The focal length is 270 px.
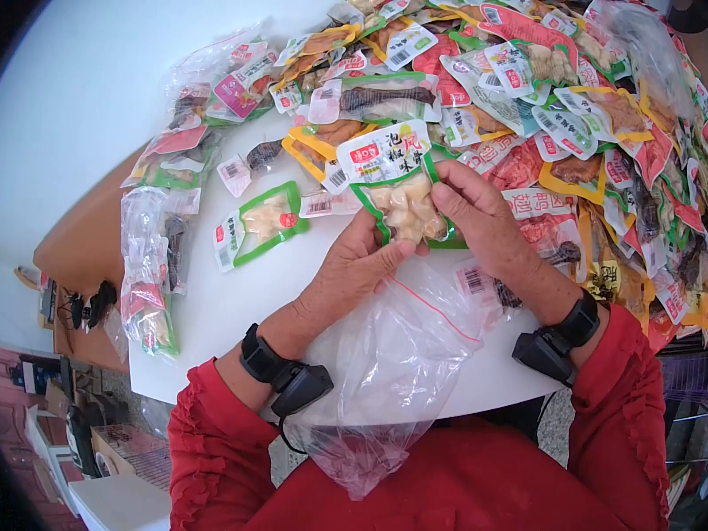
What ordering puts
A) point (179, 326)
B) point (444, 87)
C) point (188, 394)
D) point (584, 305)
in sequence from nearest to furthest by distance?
point (584, 305) → point (188, 394) → point (444, 87) → point (179, 326)

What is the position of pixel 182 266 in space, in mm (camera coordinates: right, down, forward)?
(-251, 2, 340)

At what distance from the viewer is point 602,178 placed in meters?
0.201

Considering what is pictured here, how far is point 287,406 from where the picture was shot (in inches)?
9.54

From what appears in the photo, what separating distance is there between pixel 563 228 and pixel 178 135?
0.586 metres

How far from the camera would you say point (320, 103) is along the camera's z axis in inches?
11.99

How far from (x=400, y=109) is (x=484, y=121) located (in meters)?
0.107

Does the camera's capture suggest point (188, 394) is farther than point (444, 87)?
No

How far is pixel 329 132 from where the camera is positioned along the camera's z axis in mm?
300

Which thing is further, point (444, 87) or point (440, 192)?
point (444, 87)

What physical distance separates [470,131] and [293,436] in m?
0.408

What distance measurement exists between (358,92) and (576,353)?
385 mm

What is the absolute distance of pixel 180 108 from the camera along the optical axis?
354 millimetres

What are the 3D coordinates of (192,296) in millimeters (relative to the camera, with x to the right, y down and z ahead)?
(-230, 43, 336)

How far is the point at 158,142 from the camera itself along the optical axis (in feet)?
1.180

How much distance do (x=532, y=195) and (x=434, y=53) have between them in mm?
246

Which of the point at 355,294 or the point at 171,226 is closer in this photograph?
the point at 355,294

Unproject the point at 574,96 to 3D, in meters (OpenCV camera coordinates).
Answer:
(0.238, -0.189, 0.180)

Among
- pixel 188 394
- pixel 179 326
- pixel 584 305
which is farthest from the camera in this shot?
pixel 179 326

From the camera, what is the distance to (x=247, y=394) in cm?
23.8

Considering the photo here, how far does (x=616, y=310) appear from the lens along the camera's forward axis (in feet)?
0.565

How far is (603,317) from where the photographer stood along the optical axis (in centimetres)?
17.1

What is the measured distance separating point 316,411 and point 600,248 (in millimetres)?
375
